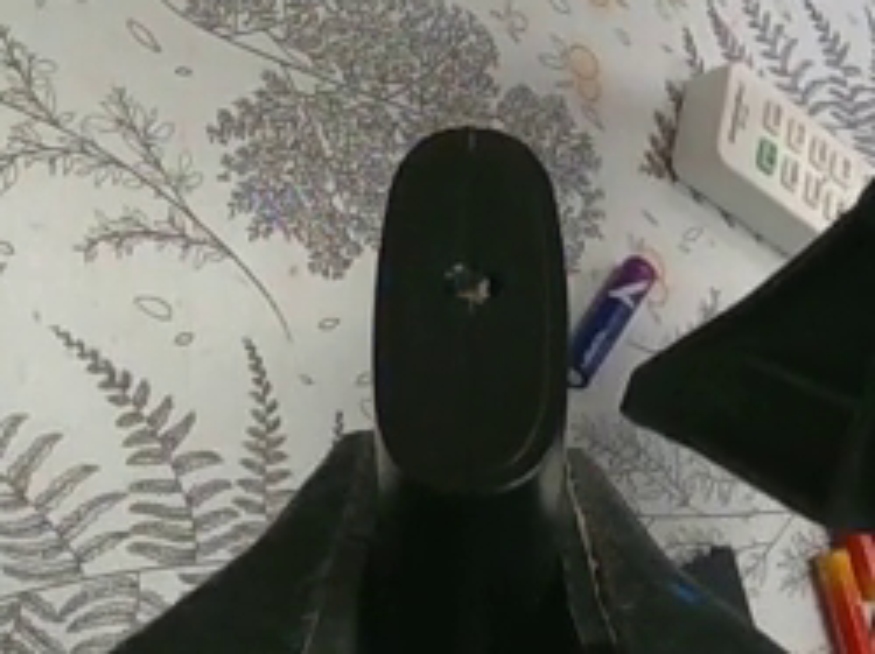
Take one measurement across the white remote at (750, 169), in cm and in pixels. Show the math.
True size ≈ 4.0 cm
Edge pixels: (721, 208), (799, 108)
Size in pixels = sqrt((799 - 721)^2 + (208 - 108)^2) = 127 px
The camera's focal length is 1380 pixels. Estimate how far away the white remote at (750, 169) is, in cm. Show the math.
Depth = focal length * true size / size in pixels = 1380 * 4.0 / 127 = 43.5 cm
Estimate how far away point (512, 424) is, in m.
0.093
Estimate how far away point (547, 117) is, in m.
0.372
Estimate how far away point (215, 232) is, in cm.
29.9
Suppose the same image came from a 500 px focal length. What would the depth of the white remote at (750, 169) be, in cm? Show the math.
Depth = focal length * true size / size in pixels = 500 * 4.0 / 127 = 15.7 cm
